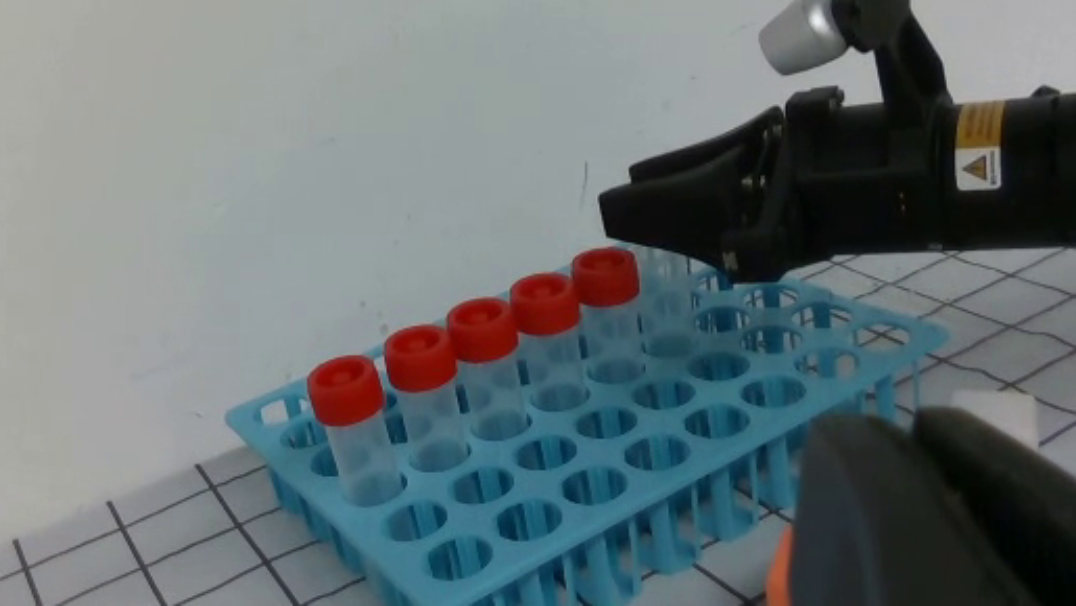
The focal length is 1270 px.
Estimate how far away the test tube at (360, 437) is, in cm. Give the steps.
True span ≈ 6.4 cm
Endpoints: (334, 358), (381, 501)
Apparent span = √((381 − 334)² + (501 − 358)²) = 151 px
Depth = focal length × true span / apparent span = 1270 × 6.4 / 151 = 53.8 cm
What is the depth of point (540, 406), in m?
0.559
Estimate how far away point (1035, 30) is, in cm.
89.9
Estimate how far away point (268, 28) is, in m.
0.649
